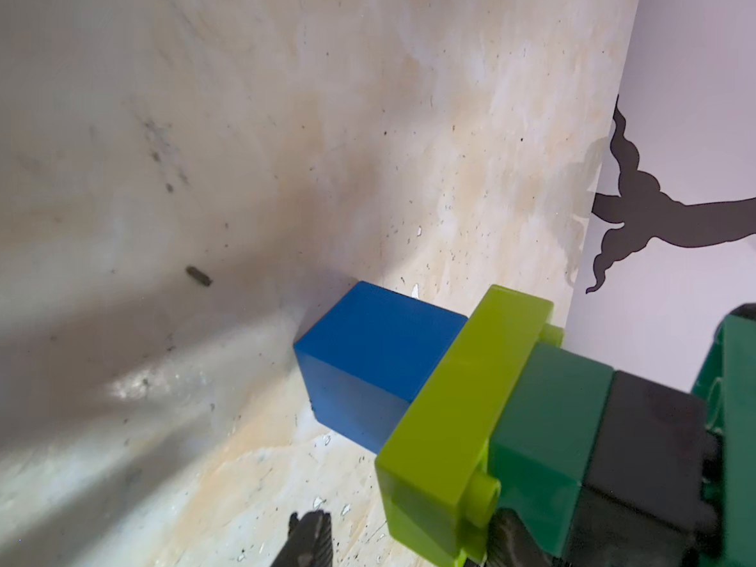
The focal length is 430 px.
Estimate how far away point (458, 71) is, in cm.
15.8
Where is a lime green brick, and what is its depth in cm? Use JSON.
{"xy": [440, 489], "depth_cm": 8.4}
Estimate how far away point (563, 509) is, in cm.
8.7
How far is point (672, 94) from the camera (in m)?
0.522
